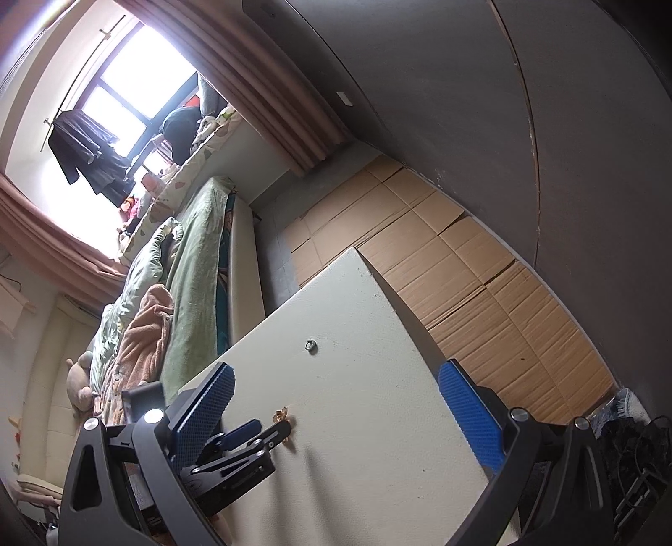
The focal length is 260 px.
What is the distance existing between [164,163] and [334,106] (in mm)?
1746

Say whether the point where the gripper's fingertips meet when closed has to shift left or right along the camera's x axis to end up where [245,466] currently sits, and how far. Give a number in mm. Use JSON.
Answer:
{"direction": "left", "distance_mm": 64}

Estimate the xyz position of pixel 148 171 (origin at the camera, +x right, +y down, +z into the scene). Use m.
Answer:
(-1.352, -0.839, 1.360)

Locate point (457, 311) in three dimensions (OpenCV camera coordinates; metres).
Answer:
(0.332, 0.065, 0.652)

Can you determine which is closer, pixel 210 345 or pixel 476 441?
pixel 476 441

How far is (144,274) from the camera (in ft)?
2.557

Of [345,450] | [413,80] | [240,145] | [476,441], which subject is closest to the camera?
[476,441]

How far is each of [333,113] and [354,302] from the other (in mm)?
1578

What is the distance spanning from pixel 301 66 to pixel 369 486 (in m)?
1.716

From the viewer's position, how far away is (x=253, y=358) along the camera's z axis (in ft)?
1.111

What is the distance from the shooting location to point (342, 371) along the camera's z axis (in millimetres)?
249

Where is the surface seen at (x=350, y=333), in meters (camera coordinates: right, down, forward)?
(0.016, 0.048, 0.265)

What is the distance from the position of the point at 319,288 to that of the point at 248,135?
1.526m

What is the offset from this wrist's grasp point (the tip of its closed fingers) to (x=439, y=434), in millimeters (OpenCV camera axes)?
(79, 77, 35)

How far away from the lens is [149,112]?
1.592 metres

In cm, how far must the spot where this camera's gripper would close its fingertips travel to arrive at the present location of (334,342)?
14.5

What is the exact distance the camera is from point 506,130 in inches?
12.90

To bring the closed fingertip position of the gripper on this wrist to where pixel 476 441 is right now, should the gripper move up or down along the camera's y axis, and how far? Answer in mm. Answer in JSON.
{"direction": "down", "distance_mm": 19}

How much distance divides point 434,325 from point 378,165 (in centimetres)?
91.5

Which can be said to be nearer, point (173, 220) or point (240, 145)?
point (173, 220)

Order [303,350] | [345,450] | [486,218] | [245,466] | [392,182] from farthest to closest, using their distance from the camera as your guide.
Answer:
[392,182] → [486,218] → [303,350] → [345,450] → [245,466]

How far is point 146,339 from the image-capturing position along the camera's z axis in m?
0.574

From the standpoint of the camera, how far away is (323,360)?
269 mm

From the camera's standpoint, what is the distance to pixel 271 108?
3.924ft

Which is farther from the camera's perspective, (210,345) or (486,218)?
(486,218)

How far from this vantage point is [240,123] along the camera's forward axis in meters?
1.297

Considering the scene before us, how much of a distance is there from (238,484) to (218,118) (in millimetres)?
1823
